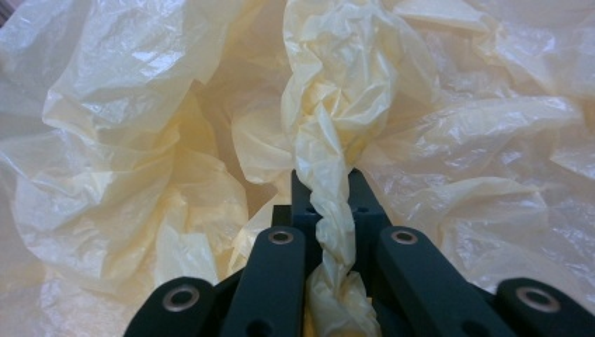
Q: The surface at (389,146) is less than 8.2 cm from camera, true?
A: no
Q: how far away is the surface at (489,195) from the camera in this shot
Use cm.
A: approx. 17.4 cm
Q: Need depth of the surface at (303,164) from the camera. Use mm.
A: approx. 92 mm
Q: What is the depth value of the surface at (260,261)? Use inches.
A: approx. 2.6 in
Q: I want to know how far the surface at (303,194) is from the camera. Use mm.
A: approx. 92 mm
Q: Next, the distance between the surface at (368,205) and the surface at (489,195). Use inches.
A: approx. 5.0 in
